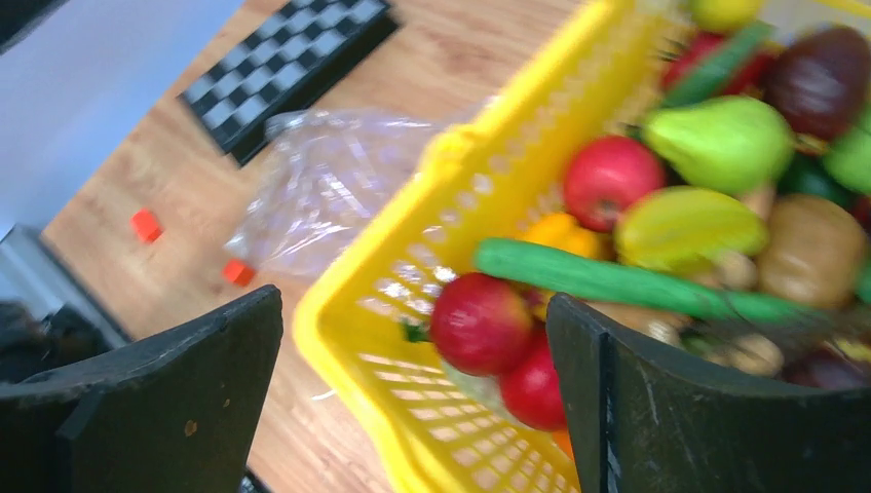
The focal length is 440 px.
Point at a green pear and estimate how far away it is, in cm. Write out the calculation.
Pixel: (724, 139)
Endpoints: (710, 100), (730, 193)
Size in the image = √((730 - 710)² + (193 - 100)²) = 95 px
Physical size ≈ 7.0 cm
Depth = focal length × physical size / size in the image = 440 × 7.0 / 95 = 32.4 cm
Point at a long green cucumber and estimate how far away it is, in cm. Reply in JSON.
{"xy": [616, 282], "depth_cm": 28.9}
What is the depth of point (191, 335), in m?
0.099
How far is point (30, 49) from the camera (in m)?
0.606
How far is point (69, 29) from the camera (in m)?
0.628
